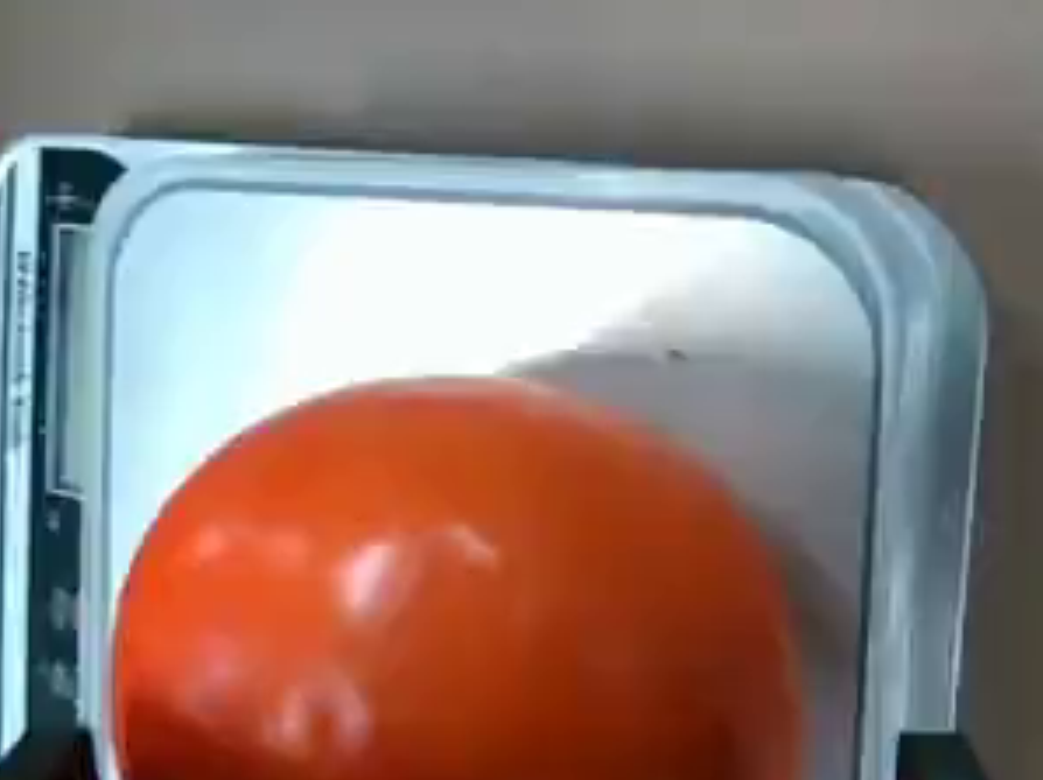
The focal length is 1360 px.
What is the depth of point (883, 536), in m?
0.181
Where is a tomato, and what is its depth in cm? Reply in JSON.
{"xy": [456, 701], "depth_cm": 13.6}
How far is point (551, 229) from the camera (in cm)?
19.6
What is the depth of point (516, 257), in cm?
19.9
